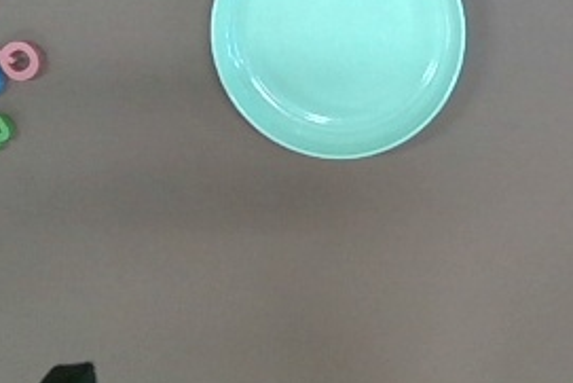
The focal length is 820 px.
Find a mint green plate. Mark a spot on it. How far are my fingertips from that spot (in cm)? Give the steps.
Where the fingertips would meet: pixel (339, 375), depth ≈ 16.4 cm
Mint green plate: pixel (339, 11), depth ≈ 65.4 cm
Ahead = object depth − fingertip depth = 65.4 − 16.4 = 49.0 cm
Right of the fingertips ≈ -3.3 cm
Down from the fingertips ≈ -11.2 cm
Distance = √(ahead² + right² + down²) = √(49.0² + (-3.3)² + (-11.2)²) = 50.4 cm
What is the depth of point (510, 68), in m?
0.663
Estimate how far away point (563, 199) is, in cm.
68.1
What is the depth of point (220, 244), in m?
0.697
